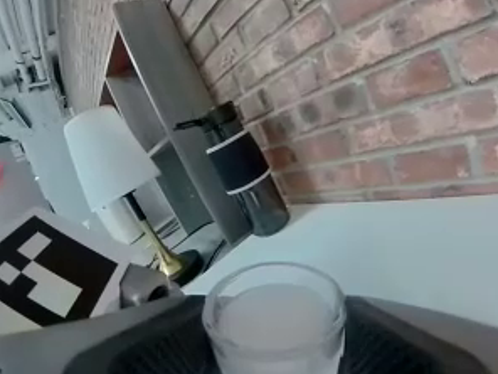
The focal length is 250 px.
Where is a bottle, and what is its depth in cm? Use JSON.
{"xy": [234, 152], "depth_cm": 42.4}
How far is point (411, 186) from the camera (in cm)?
34.5
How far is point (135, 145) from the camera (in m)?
0.456
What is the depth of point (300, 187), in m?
0.521
